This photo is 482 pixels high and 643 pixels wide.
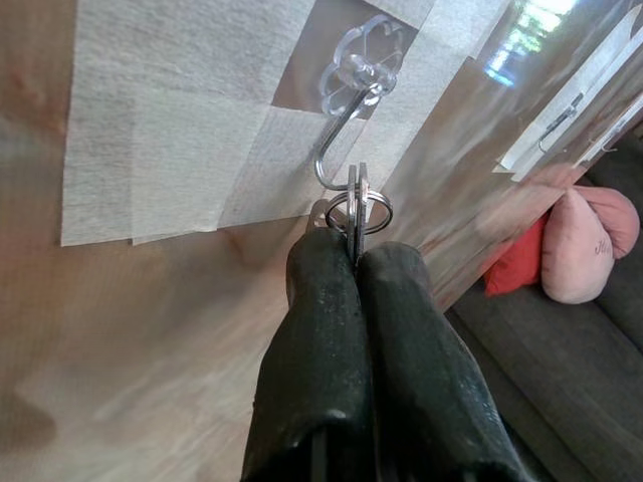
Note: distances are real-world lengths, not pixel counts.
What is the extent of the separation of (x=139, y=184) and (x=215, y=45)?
2.9cm

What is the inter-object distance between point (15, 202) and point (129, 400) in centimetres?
9.8

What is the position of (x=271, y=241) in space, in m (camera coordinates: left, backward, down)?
(0.015, -0.122, 0.000)

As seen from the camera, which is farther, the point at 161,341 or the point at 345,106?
the point at 161,341

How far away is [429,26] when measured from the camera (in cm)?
9.7

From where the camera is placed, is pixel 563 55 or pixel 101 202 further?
pixel 563 55

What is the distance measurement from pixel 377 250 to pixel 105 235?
61 millimetres

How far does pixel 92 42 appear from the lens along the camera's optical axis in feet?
0.179

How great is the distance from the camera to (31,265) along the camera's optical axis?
0.074 metres

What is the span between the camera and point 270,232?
0.387ft

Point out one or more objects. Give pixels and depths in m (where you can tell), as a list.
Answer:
- key ring (359, 211)
- hook (318, 160): 0.107 m

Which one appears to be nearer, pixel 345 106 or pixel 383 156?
pixel 345 106

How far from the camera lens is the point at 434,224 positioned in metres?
0.237

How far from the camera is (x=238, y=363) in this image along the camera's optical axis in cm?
18.6

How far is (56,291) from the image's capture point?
3.26 inches

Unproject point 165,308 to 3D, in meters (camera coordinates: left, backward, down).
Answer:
(0.044, -0.112, 0.019)

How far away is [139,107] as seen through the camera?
0.215 feet
